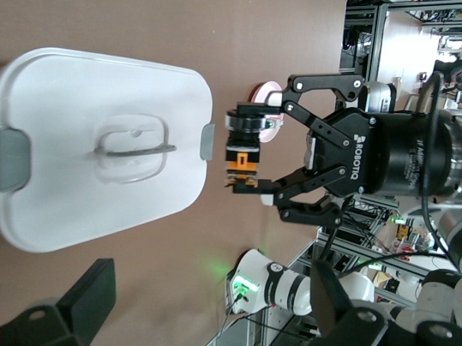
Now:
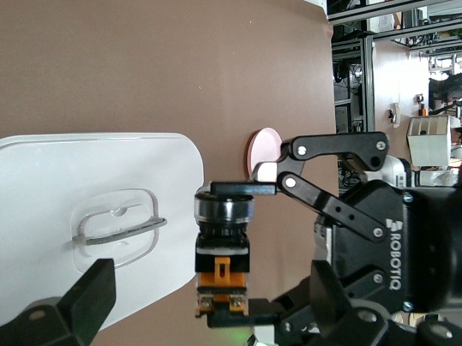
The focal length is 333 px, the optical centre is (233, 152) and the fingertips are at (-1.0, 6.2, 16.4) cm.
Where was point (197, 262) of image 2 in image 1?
[227, 154]
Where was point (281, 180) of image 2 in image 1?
[284, 105]
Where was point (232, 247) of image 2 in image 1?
[249, 147]
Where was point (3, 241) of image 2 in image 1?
[39, 141]
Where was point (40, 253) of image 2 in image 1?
[67, 157]
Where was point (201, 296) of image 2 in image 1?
[229, 175]
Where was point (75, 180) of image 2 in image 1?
[101, 97]
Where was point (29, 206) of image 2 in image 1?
[61, 114]
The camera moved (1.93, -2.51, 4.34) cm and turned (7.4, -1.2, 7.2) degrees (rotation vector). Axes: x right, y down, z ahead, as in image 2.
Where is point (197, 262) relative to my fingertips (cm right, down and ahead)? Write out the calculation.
Match in image 1: (227, 154)
Lens distortion: small
With the camera's turn undone = (227, 154) rotated by (-7.4, 1.2, -7.2) degrees = (237, 197)
Disparity in y = 197 - 262 = -65 px
Pixels from centre = 197 - 152 = 45 px
Depth = (focal length * move down - pixels from centre * move ahead) / disparity = (333 * (-2.51) - 45 * 4.34) / (-65) = (-835.83 - 195.3) / (-65) = -1031.13 / (-65) = 15.9 cm
Right of the camera = (x - centre x) * depth / focal length = (197 - 233) * 15.9 / 333 = -1.7 cm
Down from the camera = (y - centre y) * depth / focal length = (262 - 152) * 15.9 / 333 = 5.3 cm
From the fingertips = (right, down, depth) - fingertips = (-1.7, 5.3, 15.9) - (-1.0, 6.2, 16.4) = (-0.7, -0.9, -0.5) cm
Would the fingertips close on that exact spot? maybe
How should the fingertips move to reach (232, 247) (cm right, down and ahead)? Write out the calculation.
Match in image 1: (249, 147)
Lens distortion: small
With the camera's turn undone = (249, 147) rotated by (-7.4, 1.2, -7.2) degrees = (258, 188)
Disparity in y = 188 - 247 = -59 px
Pixels from centre = 188 - 152 = 36 px
Depth = (focal length * move down - pixels from centre * move ahead) / disparity = (333 * (-2.51) - 36 * 4.34) / (-59) = (-835.83 - 156.24) / (-59) = -992.07 / (-59) = 16.8 cm
Right of the camera = (x - centre x) * depth / focal length = (232 - 233) * 16.8 / 333 = -0.1 cm
Down from the camera = (y - centre y) * depth / focal length = (247 - 152) * 16.8 / 333 = 4.8 cm
From the fingertips = (right, down, depth) - fingertips = (-0.1, 4.8, 16.8) - (-1.0, 6.2, 16.4) = (0.9, -1.4, 0.4) cm
Would the fingertips close on that exact spot? maybe
